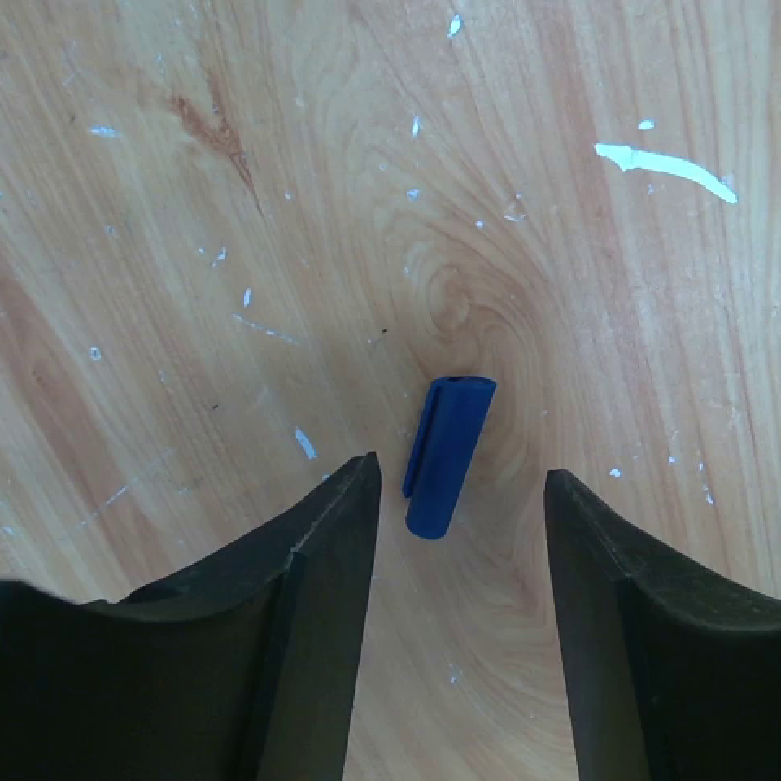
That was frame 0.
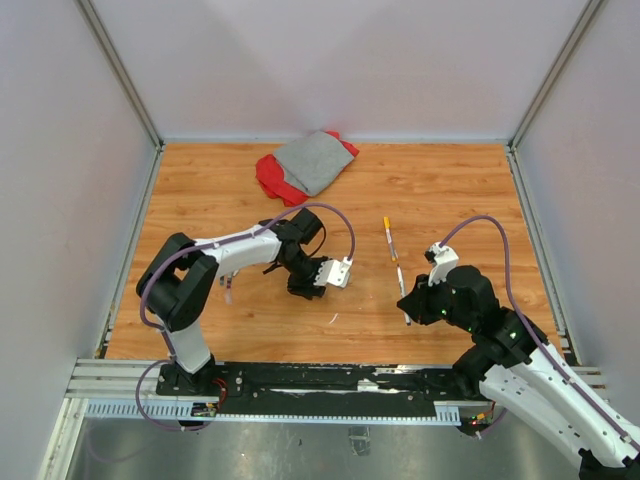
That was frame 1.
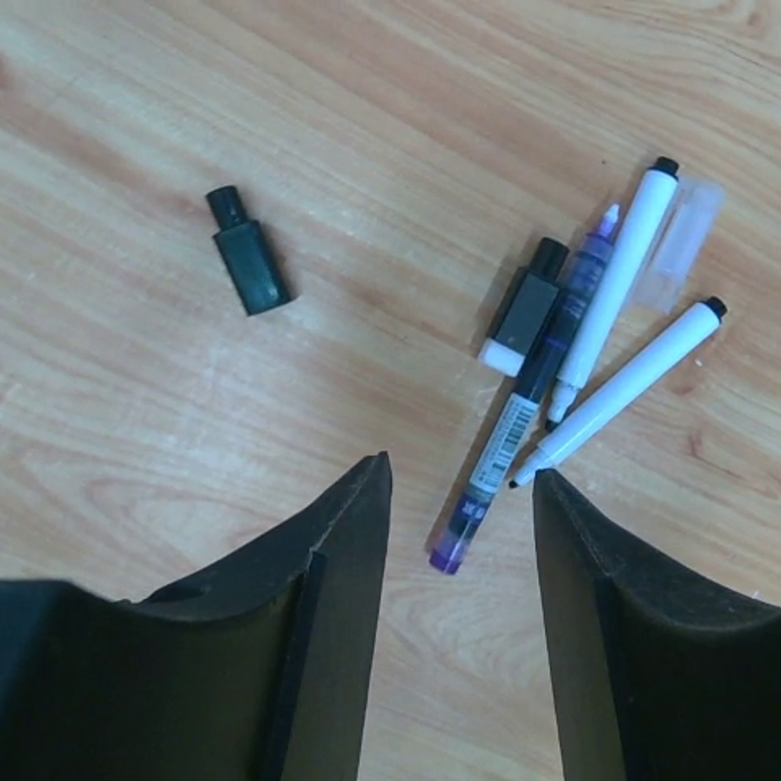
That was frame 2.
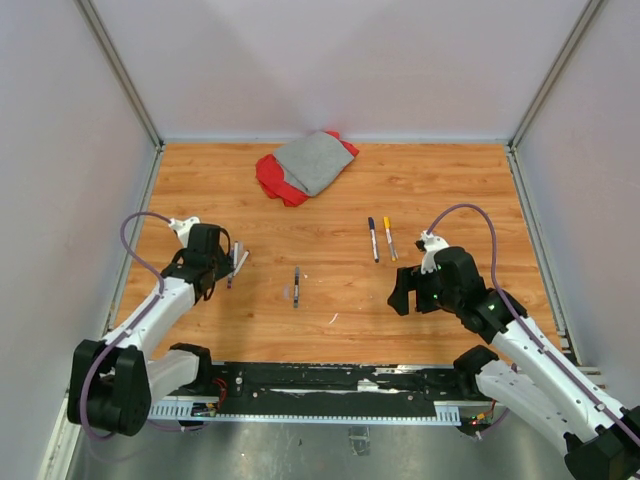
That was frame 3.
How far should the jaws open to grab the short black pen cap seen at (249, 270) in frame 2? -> 13 millimeters
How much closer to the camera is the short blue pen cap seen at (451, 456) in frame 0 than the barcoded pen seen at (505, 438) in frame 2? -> 37 millimeters
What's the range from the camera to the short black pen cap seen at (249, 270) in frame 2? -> 167 millimeters
